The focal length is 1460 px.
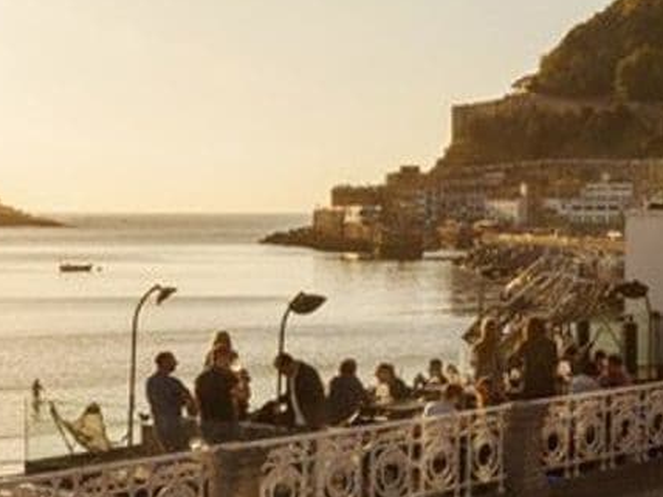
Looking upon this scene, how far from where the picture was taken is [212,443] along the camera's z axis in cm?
1612

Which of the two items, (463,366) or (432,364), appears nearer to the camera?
(432,364)

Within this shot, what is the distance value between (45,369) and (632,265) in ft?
143

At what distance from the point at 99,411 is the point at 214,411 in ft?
20.6

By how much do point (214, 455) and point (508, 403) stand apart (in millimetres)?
4845

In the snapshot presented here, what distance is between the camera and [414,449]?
14785 mm

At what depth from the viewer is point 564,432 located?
1612 centimetres

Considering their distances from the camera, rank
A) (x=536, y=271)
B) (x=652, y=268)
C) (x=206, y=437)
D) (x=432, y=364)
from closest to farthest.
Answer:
(x=206, y=437) < (x=432, y=364) < (x=652, y=268) < (x=536, y=271)

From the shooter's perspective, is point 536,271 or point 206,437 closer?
point 206,437

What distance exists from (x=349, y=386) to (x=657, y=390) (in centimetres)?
386

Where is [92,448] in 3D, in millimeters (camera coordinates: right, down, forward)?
(-3559, 2995, 22130)

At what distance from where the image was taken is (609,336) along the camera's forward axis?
29.1 metres

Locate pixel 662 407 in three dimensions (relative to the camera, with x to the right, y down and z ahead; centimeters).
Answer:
(404, 195, 1757)

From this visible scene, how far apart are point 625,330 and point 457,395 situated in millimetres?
11319

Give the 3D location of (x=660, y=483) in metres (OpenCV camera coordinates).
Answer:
(3.91, 2.80, 17.05)

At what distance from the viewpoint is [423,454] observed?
14.3m

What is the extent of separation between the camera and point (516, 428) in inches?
602

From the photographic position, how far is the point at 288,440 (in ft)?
42.7

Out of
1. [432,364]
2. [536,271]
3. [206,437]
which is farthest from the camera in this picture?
[536,271]

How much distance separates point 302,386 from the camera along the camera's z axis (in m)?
18.3

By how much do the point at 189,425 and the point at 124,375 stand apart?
5088cm

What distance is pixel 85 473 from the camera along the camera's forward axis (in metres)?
11.5

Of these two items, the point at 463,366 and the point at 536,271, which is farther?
the point at 536,271
